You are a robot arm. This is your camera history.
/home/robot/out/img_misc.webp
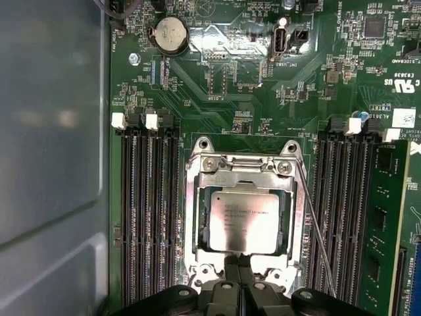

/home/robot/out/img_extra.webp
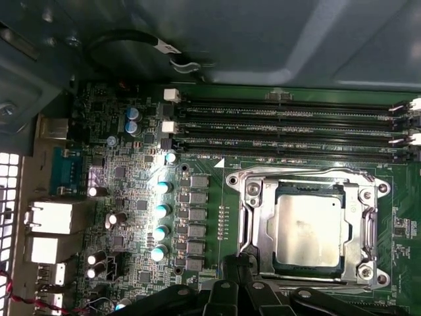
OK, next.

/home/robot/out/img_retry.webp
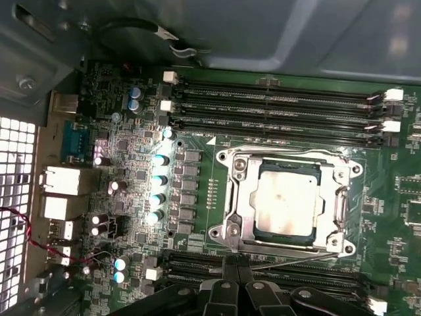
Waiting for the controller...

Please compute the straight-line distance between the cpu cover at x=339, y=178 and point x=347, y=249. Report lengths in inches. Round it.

2 inches

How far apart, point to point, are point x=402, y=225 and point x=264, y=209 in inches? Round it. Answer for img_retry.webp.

4 inches

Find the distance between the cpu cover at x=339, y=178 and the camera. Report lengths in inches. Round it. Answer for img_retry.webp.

7 inches

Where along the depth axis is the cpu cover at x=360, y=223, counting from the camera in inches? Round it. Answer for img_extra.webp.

6 inches

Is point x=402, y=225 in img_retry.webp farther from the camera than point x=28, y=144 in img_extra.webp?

yes

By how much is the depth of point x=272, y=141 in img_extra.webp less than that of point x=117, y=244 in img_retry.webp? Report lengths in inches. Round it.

1 inch

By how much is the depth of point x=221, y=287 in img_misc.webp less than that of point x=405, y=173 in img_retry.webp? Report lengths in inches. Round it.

3 inches

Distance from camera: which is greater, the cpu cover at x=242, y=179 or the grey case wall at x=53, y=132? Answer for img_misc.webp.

the cpu cover

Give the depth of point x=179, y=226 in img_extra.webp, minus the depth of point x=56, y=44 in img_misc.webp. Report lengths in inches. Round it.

2 inches

